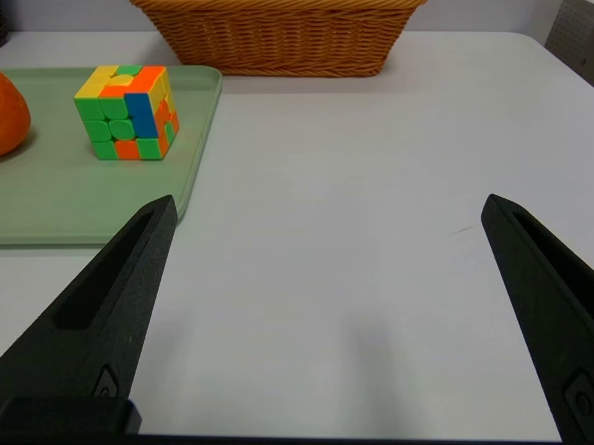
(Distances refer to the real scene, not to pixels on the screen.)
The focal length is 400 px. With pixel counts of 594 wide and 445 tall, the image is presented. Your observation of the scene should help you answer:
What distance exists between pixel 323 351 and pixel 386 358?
1.25 inches

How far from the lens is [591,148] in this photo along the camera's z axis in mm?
347

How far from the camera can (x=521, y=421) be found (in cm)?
17.8

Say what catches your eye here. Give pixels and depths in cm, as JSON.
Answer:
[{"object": "table", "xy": [359, 186], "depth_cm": 30.5}, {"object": "tray", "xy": [48, 204], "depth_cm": 28.5}]

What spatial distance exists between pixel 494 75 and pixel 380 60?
0.445ft

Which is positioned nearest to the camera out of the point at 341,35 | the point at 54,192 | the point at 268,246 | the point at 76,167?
the point at 268,246

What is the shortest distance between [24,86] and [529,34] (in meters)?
0.666

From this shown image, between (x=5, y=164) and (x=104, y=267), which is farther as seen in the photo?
(x=5, y=164)

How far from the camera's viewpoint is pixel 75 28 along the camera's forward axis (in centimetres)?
57.2

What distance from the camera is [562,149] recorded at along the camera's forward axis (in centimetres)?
34.5

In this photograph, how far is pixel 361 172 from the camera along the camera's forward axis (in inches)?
12.53

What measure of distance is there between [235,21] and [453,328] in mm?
342

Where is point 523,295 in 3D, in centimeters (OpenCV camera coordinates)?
(5.4, 1.7, 9.5)

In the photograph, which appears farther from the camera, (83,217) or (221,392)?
(83,217)

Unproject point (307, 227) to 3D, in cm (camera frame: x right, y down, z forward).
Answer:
(0.7, 0.4, 27.2)

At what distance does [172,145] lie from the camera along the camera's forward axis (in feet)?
1.123

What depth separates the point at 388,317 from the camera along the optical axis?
0.718 ft

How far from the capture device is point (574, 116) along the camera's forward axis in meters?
0.388
